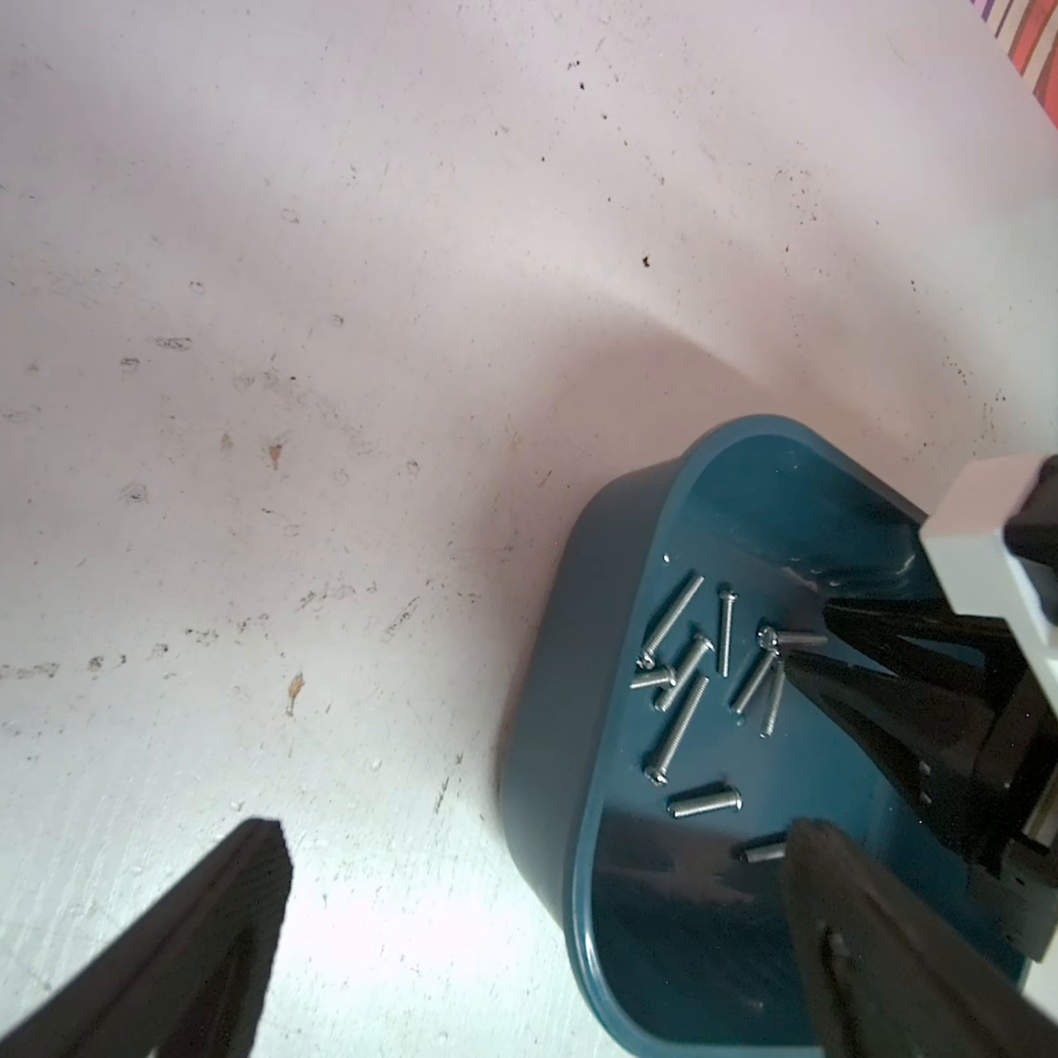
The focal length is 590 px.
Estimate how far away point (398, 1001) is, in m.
0.179
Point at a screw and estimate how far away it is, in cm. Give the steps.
Position in the image: (661, 758)
Edges: (652, 781), (697, 676)
Size in pixels = sqrt((697 - 652)^2 + (781 - 676)^2) = 114 px
True size: about 4.2 cm
Depth = focal length * true size / size in pixels = 590 * 4.2 / 114 = 21.7 cm
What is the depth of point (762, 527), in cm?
24.4
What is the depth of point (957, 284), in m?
0.359
